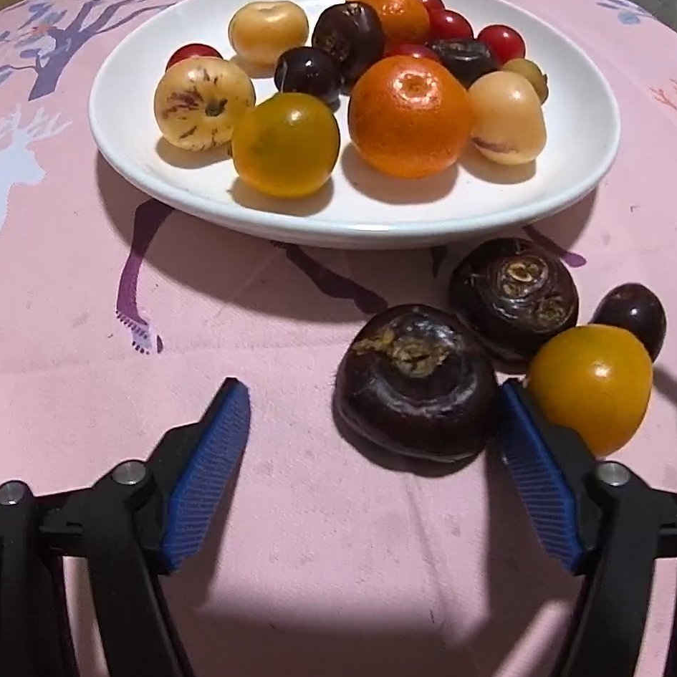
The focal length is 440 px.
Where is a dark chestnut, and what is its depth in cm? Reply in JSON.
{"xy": [417, 381], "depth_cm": 11.0}
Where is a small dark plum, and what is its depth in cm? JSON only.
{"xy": [630, 318], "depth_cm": 12.0}
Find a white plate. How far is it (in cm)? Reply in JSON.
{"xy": [564, 148], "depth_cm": 18.3}
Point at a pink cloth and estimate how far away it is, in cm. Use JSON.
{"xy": [41, 377], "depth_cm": 11.7}
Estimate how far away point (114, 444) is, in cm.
10.9
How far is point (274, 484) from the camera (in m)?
0.110
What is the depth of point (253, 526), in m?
0.102
